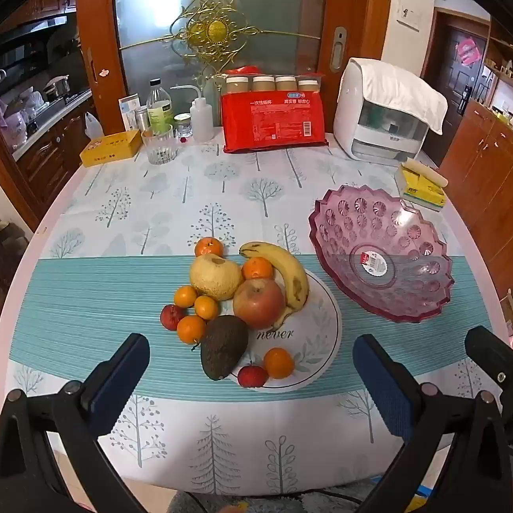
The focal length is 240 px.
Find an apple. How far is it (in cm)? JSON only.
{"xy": [259, 302], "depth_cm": 29.3}
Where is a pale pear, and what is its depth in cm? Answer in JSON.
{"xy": [215, 276], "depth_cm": 30.9}
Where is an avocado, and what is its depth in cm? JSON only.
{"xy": [222, 347], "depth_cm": 26.7}
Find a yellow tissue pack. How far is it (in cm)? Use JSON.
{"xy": [422, 184], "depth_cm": 47.0}
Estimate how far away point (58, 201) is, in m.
0.49
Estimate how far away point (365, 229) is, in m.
0.42
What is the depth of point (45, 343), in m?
0.29
